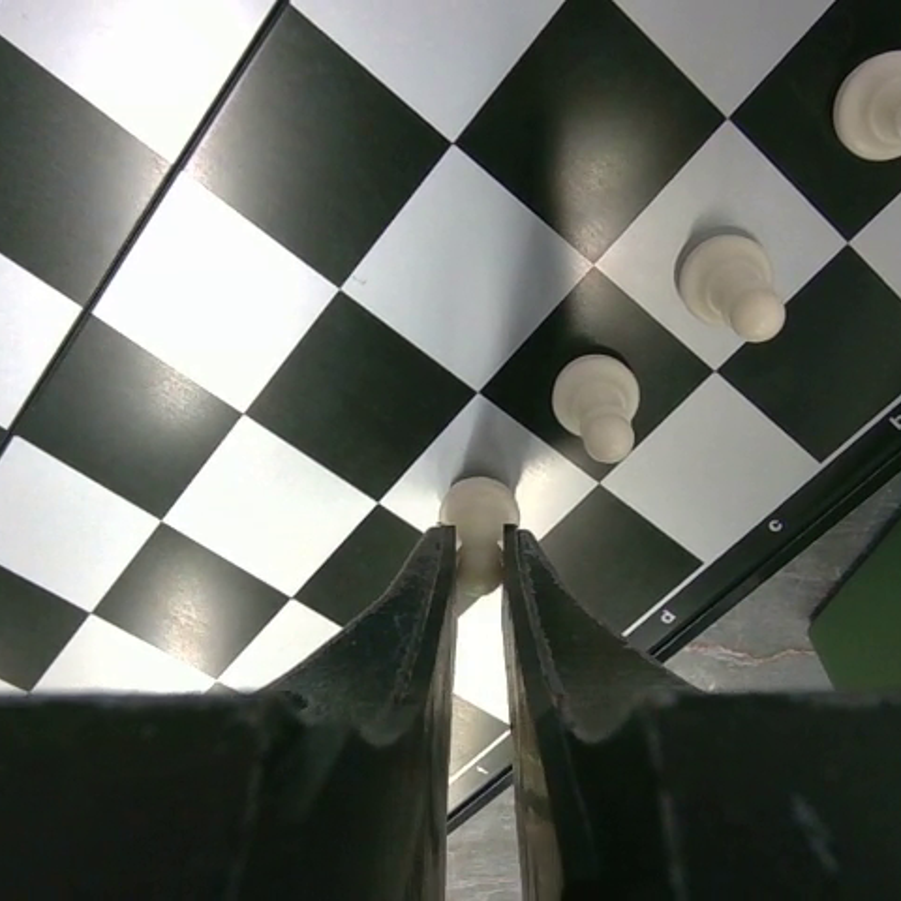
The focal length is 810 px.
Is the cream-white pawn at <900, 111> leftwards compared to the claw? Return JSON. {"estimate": false}
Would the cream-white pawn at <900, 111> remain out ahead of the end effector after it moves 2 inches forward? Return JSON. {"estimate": false}
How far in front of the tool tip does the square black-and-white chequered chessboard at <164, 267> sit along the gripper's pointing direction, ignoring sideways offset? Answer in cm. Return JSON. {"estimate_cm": 3.2}
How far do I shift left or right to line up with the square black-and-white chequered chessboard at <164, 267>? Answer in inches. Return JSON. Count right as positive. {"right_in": -2.1}
